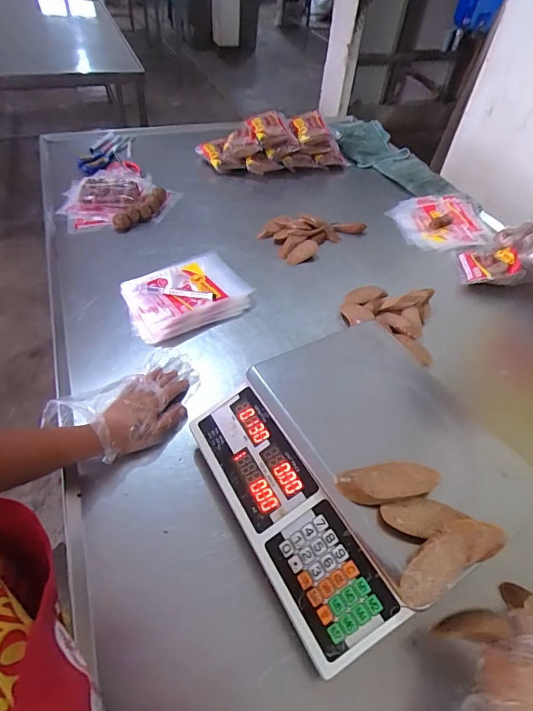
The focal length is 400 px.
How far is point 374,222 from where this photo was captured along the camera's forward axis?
1.05 meters

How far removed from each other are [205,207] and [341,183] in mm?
459

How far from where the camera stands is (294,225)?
36.84 inches

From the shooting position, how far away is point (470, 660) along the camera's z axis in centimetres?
42.1

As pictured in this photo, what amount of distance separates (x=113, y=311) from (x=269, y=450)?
1.360ft

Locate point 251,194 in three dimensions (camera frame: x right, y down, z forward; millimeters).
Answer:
(-41, -428, 1059)

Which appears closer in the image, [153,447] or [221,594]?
[221,594]

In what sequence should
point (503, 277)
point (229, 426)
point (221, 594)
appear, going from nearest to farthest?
point (221, 594)
point (229, 426)
point (503, 277)

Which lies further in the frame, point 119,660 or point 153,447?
point 153,447

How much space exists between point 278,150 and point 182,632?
3.650ft

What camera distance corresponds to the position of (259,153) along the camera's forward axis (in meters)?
1.09

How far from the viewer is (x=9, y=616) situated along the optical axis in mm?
249

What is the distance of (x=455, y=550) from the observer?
0.37 m

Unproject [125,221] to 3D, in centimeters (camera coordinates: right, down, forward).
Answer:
(-32.3, -30.9, 91.6)

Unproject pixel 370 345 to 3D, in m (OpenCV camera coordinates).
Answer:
(0.153, -0.014, 0.584)

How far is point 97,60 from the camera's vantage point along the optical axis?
5.812 ft

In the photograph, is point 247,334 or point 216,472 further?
point 247,334

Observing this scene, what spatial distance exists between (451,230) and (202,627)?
101.6cm

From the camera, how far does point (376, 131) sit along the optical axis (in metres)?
1.37

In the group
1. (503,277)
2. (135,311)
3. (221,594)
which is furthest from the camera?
(503,277)

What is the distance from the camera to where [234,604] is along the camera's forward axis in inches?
17.46

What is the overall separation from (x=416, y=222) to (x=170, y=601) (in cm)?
99.5

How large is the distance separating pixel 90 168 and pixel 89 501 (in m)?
0.89
